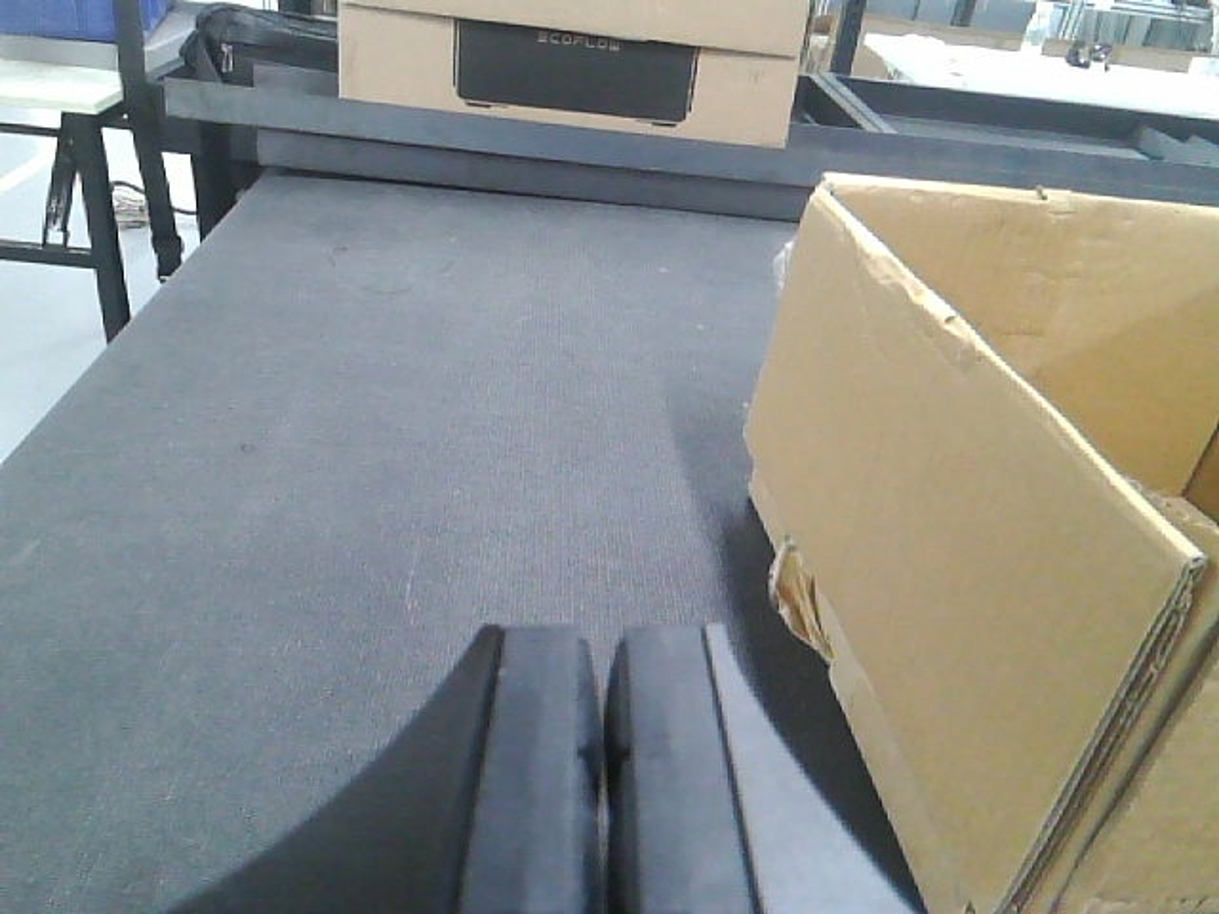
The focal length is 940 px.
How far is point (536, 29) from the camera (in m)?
1.03
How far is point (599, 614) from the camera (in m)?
0.48
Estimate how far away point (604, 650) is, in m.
0.46
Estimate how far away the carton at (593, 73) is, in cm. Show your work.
True span ≈ 50.7 cm
Edge pixels: (339, 73), (797, 73)
Apparent span = 797 − 339 = 458 px
Distance from the camera = focal length × true span ÷ apparent span = 940 × 50.7 ÷ 458 = 104.1 cm
